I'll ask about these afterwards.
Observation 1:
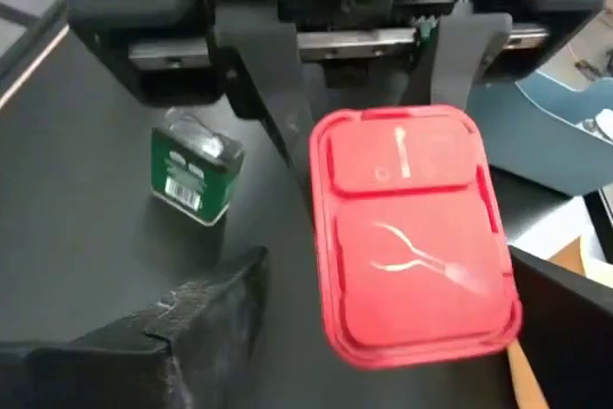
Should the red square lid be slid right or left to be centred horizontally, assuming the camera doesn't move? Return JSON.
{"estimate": "left"}
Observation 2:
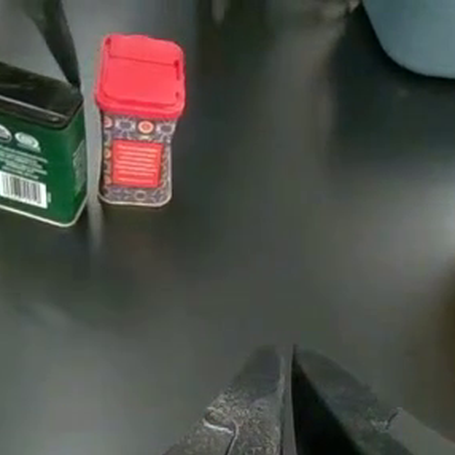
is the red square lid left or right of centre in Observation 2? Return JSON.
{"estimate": "left"}
